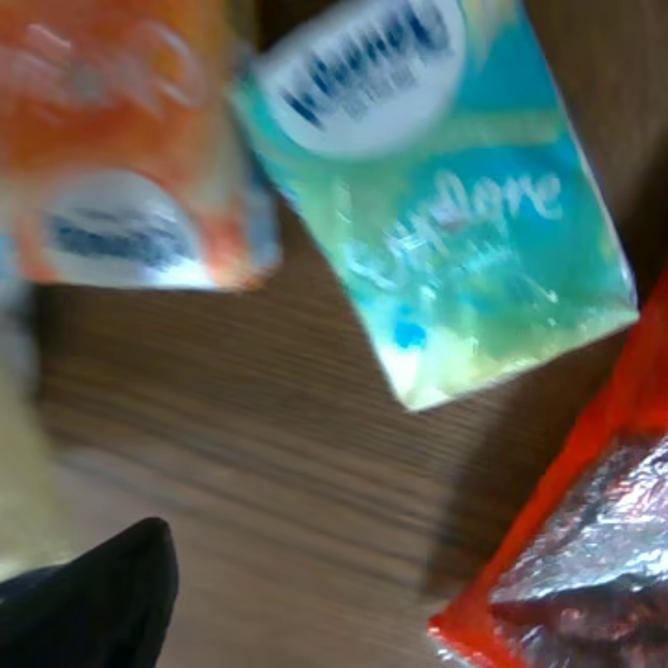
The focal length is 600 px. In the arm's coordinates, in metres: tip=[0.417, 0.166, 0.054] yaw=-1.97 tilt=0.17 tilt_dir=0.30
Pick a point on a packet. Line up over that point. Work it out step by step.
Packet: pixel (399, 104)
Where the gripper would land: (449, 395)
Error right in the picture ≈ -0.007 m
Error up in the picture ≈ 0.069 m
Picture right, in the arm's axes = (cos(yaw), sin(yaw)) = (cos(-1.97), sin(-1.97)) = (-0.389, -0.921)
Picture up, in the arm's axes = (-sin(yaw), cos(yaw)) = (0.921, -0.389)
Move = error right · picture right + error up · picture up = -0.007 · (-0.389, -0.921) + 0.069 · (0.921, -0.389) = (0.066, -0.020) m
Target = tip + move = (0.417, 0.166) + (0.066, -0.020) = (0.483, 0.146) m
Distance to move = √(0.066² + (-0.020)²) = 0.069 m
Lined up to begin with (within 0.02 m)? 0.069 ≥ 0.02, so no
